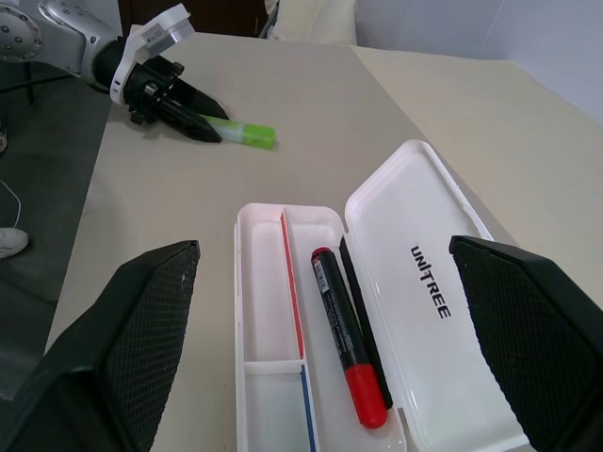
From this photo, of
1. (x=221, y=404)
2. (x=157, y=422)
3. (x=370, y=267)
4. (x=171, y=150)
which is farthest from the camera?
(x=171, y=150)

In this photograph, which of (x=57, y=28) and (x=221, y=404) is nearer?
(x=221, y=404)

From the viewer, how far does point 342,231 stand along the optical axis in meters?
0.312

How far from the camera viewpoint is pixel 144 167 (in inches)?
13.77

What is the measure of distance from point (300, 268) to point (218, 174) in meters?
0.132

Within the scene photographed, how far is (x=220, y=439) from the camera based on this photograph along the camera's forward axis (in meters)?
0.202

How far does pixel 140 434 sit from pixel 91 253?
0.245 m

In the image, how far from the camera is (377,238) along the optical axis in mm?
285

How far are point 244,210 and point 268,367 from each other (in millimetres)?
126

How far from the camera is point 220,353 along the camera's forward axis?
0.778 ft

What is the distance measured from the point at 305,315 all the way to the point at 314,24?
0.839 metres

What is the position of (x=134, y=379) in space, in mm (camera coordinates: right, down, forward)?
(-28, 26, 63)

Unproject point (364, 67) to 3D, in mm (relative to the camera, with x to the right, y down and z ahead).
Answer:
(111, -261, 611)

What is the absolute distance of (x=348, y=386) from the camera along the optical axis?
0.756 feet

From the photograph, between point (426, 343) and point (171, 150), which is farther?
point (171, 150)

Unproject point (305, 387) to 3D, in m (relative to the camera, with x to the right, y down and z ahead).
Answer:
(0.005, 0.095, 0.218)

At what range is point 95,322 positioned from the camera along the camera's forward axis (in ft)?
0.200

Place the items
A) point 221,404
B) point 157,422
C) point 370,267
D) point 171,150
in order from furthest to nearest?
1. point 171,150
2. point 370,267
3. point 221,404
4. point 157,422

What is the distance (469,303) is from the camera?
9.5 cm

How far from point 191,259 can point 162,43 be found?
31.4 centimetres

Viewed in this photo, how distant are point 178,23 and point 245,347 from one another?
11.23 inches

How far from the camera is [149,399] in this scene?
6.8 centimetres

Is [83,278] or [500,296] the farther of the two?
[83,278]
